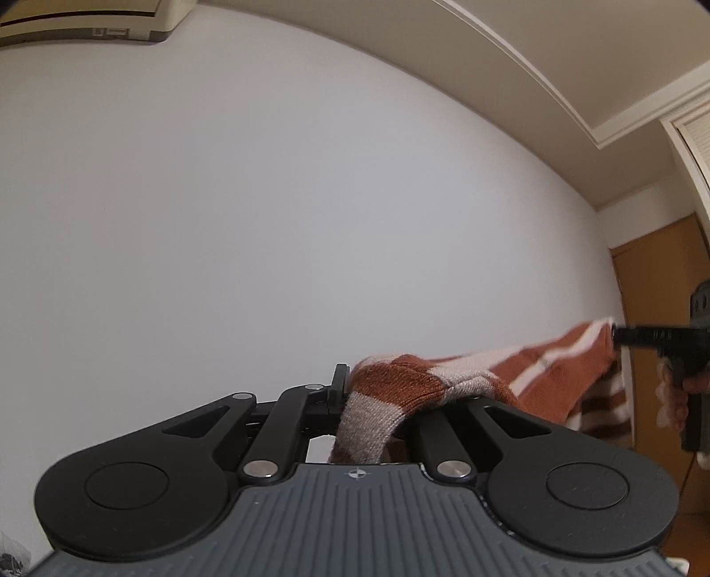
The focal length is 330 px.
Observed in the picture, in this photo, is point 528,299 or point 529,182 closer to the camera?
point 528,299

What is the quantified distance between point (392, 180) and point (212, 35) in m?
0.67

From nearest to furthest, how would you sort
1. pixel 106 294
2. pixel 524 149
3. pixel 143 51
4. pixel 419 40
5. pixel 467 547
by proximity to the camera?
pixel 467 547, pixel 106 294, pixel 143 51, pixel 419 40, pixel 524 149

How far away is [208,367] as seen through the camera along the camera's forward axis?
501 mm

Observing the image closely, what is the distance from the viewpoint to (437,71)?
1.04 m

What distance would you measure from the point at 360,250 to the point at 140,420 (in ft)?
1.77

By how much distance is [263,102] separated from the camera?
66.4 centimetres

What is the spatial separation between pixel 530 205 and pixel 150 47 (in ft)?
4.74

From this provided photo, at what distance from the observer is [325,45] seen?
2.767 ft

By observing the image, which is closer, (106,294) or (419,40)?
(106,294)

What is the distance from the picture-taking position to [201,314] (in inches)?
20.21

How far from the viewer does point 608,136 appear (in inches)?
49.57

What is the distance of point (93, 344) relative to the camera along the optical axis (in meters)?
0.41

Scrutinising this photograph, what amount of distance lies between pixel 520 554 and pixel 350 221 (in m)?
0.69

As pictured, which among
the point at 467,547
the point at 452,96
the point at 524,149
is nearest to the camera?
the point at 467,547

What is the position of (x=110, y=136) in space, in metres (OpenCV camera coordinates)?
(-0.496, -0.316, 0.468)

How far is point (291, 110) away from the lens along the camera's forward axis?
69.8 centimetres

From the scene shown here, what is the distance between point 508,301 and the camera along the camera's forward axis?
92.4 centimetres

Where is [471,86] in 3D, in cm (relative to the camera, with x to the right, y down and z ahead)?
(47.2, -84.4, 109.4)

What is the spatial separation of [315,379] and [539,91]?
1.44 meters

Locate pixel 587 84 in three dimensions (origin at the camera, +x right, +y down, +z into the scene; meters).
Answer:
(1.102, -0.993, 1.040)

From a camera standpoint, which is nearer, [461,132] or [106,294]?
[106,294]

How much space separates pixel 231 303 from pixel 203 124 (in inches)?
15.43
